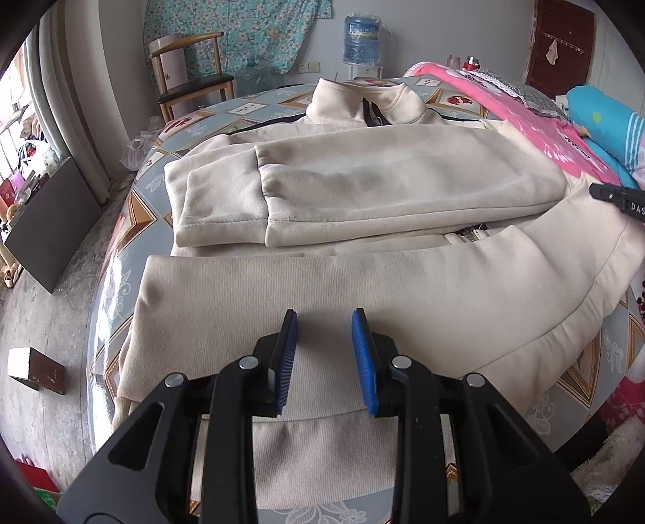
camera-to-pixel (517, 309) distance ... 12.1cm
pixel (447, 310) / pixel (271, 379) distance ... 10.3cm
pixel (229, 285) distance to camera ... 12.5cm
